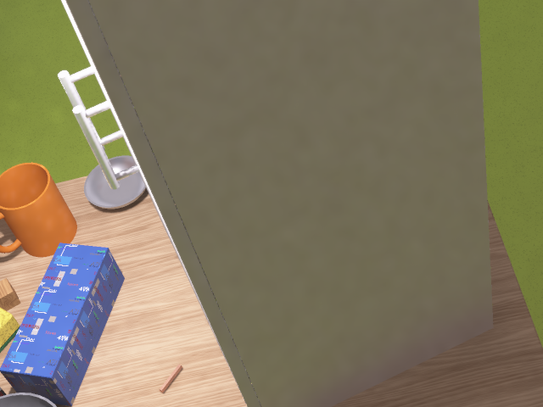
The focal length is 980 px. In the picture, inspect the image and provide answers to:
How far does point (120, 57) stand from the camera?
705 mm

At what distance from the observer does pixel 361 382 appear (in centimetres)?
114.9

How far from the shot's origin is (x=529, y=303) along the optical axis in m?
1.91

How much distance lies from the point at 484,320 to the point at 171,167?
1.718 ft

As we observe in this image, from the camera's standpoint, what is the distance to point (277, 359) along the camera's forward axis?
1048mm

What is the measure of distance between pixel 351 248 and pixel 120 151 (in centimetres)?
151.8

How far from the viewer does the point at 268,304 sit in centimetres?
97.5

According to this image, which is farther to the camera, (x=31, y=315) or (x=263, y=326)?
(x=31, y=315)

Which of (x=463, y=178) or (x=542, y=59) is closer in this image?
(x=463, y=178)

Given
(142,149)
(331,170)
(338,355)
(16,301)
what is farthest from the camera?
(16,301)

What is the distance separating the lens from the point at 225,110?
779mm

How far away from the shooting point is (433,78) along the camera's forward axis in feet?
2.78

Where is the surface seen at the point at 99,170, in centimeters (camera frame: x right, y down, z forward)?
(-25.7, -4.9, 146.3)

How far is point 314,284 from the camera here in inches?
38.67

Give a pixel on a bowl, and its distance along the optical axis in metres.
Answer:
[114, 197], 1.441 metres

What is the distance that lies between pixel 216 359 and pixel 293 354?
0.677 ft

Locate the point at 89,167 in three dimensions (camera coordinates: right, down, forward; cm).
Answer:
(-44.4, -8.8, 239.1)

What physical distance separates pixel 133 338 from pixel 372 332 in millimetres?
352
